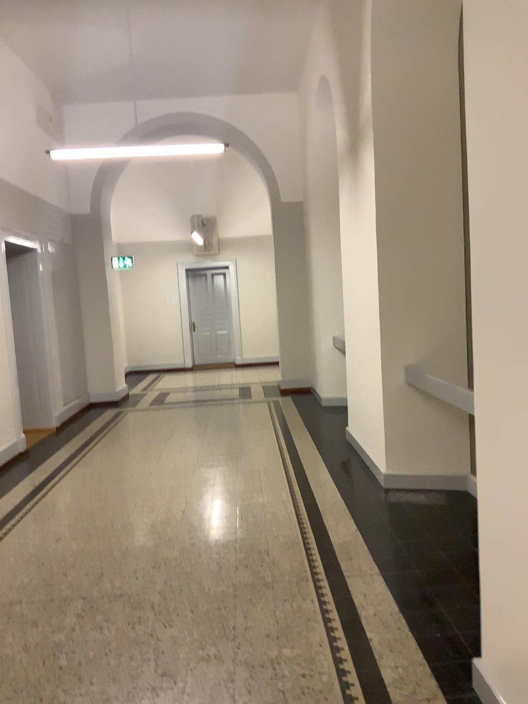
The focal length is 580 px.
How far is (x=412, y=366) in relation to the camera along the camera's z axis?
4.49m

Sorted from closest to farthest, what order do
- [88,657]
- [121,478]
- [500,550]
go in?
1. [500,550]
2. [88,657]
3. [121,478]

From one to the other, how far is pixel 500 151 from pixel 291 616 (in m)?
2.22

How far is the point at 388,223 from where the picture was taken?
4.44 meters

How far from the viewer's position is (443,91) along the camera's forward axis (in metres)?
4.18

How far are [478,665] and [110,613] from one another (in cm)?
176

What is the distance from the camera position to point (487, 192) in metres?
1.89

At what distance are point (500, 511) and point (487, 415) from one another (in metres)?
0.33

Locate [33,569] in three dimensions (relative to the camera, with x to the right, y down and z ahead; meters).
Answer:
(-1.35, 1.32, 3.44)

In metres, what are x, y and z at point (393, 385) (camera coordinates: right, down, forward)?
(1.01, 0.32, 4.55)

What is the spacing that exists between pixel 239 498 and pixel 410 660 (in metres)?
2.14

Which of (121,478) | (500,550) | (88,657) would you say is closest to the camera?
(500,550)

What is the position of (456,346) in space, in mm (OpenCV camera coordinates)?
(1463, 17, 4418)

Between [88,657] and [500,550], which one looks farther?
[88,657]

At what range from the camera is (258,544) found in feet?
11.9

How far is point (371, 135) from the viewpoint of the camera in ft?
14.7

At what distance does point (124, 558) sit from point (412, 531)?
5.85 feet

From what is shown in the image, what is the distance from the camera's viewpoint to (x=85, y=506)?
4.30 m

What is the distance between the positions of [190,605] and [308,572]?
676 millimetres

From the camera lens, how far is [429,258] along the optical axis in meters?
4.38

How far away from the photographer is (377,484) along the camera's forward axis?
447 centimetres

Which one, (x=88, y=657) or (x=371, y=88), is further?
(x=371, y=88)

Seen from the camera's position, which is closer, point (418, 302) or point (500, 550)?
point (500, 550)
